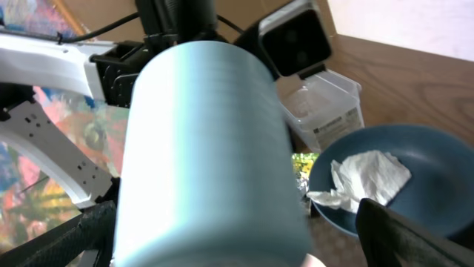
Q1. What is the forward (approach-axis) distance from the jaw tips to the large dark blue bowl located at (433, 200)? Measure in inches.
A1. About 6.7 inches along the axis.

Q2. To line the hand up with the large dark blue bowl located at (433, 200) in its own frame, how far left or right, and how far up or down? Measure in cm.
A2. It's 25.4 centimetres to the right and 13.5 centimetres down.

